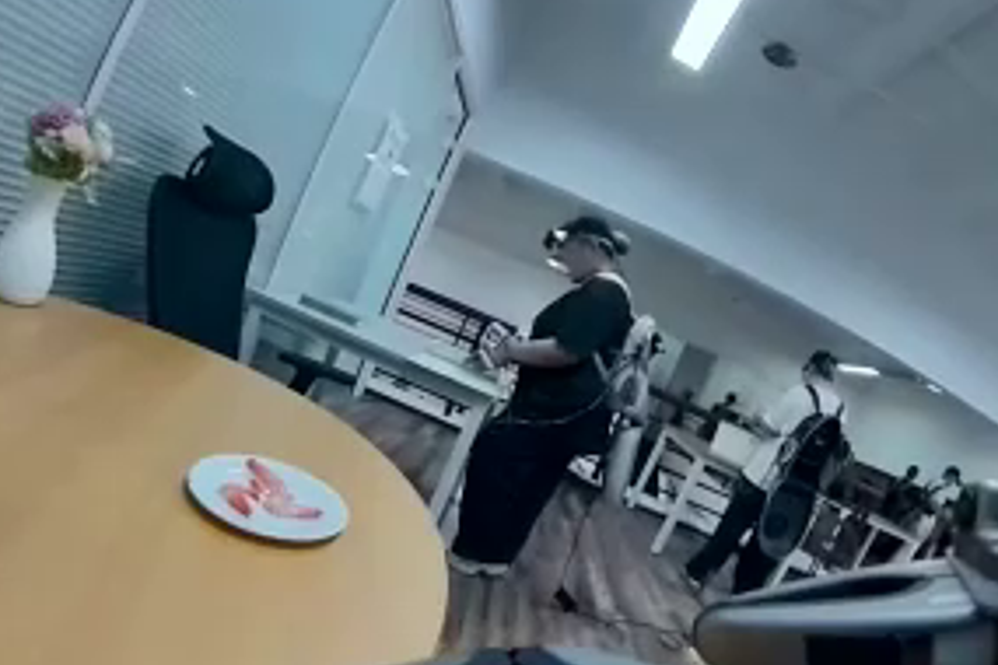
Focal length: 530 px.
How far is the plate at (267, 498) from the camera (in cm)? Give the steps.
Real size: about 15.6 cm
Opposite edges: (186, 472), (346, 525)
Size in the image = sqrt((346 - 186)^2 + (525 - 472)^2) = 169 px
Distance from the camera = focal length * real size / size in the image = 530 * 15.6 / 169 = 48.9 cm
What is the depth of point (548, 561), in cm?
254.1
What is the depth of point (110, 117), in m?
0.930
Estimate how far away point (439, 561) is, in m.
0.506
